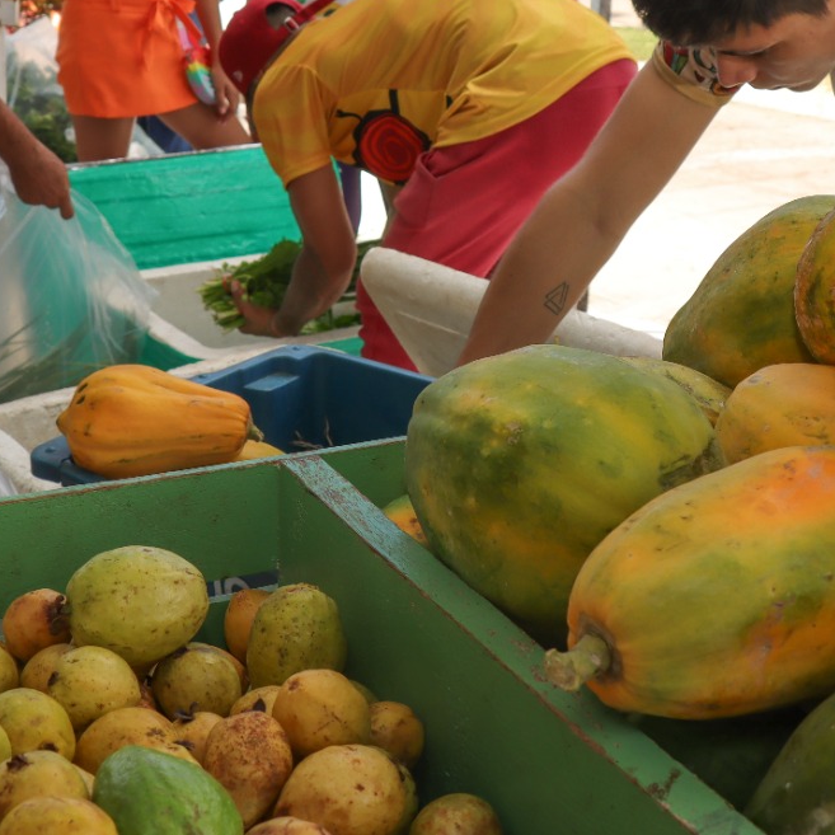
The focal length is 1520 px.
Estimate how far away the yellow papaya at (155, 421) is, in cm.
216.2
